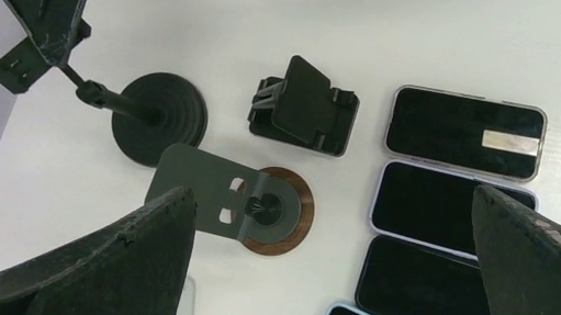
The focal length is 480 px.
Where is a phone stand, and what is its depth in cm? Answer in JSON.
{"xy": [302, 113], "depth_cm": 45.4}
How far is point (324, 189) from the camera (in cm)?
49.9
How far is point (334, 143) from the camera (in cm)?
49.9
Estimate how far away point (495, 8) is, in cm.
50.2
